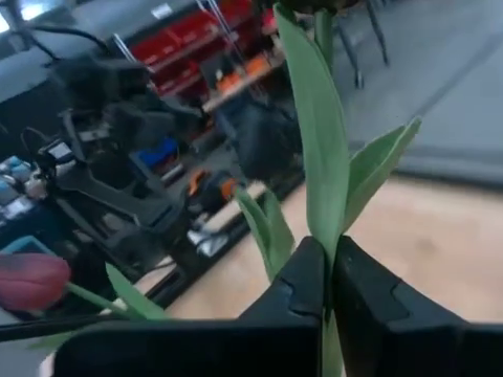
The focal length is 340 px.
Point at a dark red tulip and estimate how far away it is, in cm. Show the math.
Location: (21, 281)
Edges: (18, 253), (18, 310)
Span in pixels = 310 - 253 = 57 px
Real span ≈ 3.3 cm
Distance = focal length × real span / span in pixels = 340 × 3.3 / 57 = 19.7 cm
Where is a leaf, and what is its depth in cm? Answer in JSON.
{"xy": [375, 158], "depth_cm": 12.2}
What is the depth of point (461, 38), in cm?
351.8
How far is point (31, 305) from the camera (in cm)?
19.8
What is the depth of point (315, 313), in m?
0.060
